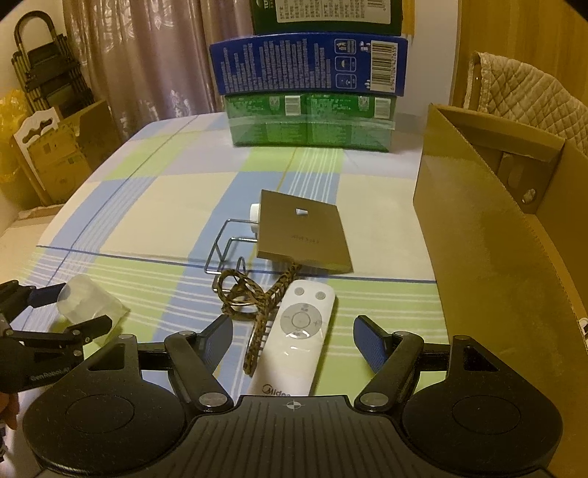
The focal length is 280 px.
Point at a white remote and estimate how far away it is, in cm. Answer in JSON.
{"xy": [289, 359], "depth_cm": 18.5}
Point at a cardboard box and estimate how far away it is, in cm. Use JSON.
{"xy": [511, 274], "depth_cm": 11.0}
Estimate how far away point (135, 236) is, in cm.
31.2
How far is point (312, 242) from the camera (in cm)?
25.4
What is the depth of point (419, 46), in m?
0.592
